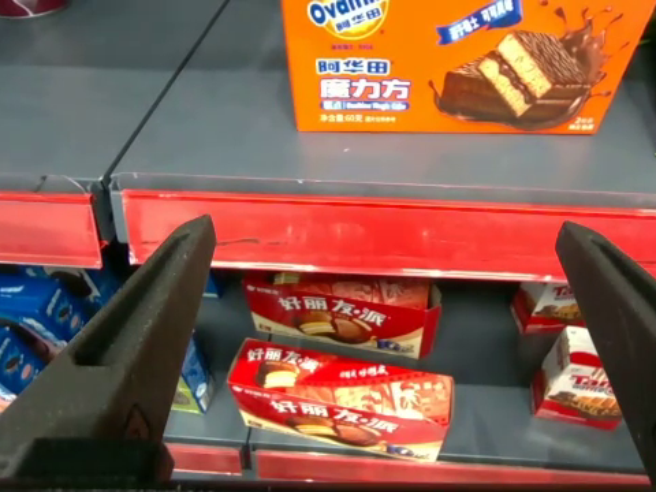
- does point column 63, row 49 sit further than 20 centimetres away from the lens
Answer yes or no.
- Yes.
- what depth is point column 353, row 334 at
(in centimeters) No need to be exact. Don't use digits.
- Sixty-two centimetres.
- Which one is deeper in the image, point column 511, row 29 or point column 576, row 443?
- Point column 576, row 443.
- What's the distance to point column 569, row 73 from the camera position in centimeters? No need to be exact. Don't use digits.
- Twenty-three centimetres.
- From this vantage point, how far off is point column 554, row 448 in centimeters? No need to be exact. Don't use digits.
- Fifty-three centimetres.
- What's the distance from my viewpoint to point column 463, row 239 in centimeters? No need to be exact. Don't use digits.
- Twenty-three centimetres.
